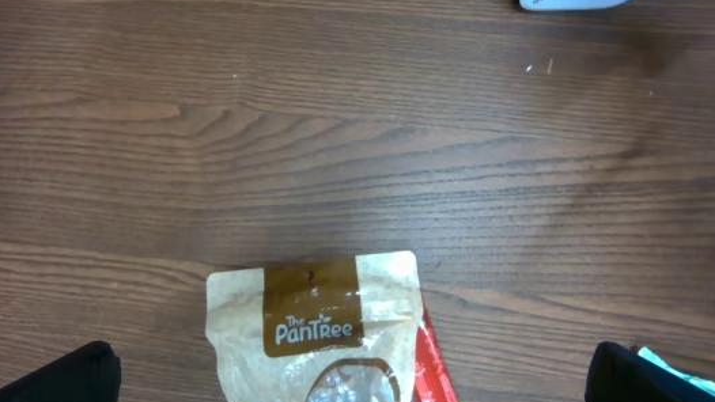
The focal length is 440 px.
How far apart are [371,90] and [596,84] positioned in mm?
176

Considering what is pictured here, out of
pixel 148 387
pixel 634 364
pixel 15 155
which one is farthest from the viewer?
pixel 15 155

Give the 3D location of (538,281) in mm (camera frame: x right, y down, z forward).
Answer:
(136, 61, 333)

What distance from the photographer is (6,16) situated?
1.181 ft

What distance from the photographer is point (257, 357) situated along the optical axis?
0.984 ft

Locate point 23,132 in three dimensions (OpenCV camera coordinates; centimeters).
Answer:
(-26.9, -5.5, 34.8)

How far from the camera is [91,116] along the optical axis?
0.349 m

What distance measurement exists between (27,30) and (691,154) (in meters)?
0.541

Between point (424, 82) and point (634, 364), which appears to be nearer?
point (634, 364)

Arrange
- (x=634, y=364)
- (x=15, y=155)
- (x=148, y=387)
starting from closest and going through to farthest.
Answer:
(x=634, y=364)
(x=148, y=387)
(x=15, y=155)

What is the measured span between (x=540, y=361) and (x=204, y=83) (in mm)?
336

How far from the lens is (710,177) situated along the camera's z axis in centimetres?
34.2

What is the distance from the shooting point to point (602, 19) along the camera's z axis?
0.359 metres

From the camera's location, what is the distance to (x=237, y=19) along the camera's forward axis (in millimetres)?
360

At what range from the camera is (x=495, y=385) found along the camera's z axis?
1.063 feet

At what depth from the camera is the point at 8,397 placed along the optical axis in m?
0.065

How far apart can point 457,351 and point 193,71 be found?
300 mm

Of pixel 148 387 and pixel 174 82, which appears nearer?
pixel 148 387

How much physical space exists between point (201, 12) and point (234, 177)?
0.460 ft

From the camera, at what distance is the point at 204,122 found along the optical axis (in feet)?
1.142

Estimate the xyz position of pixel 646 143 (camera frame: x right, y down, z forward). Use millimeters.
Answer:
(224, -45, 346)

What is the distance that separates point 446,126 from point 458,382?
194mm
